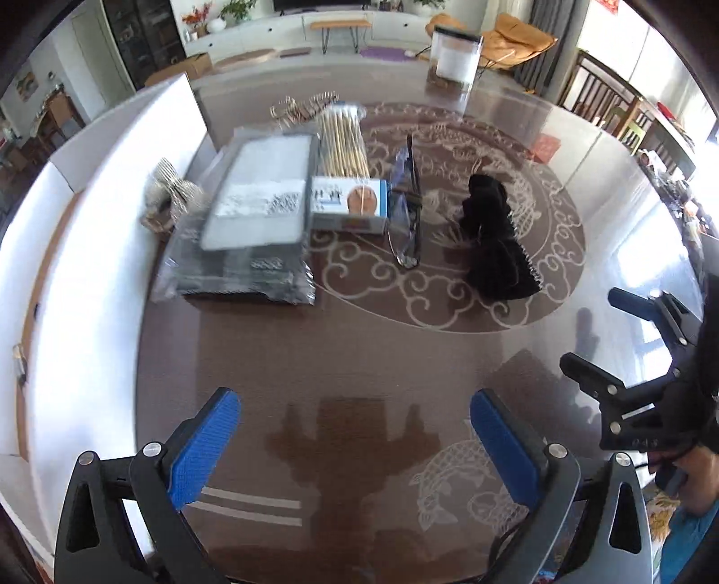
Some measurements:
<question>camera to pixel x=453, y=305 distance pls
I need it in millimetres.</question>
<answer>~195 mm</answer>
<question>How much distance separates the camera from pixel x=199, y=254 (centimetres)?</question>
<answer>~17.2 cm</answer>
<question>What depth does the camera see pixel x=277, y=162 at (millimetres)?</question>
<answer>~205 mm</answer>
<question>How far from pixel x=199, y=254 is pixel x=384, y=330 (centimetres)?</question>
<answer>~14.2 cm</answer>
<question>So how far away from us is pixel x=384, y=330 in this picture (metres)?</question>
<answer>~0.189 m</answer>
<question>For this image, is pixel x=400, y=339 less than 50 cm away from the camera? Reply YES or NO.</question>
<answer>YES</answer>
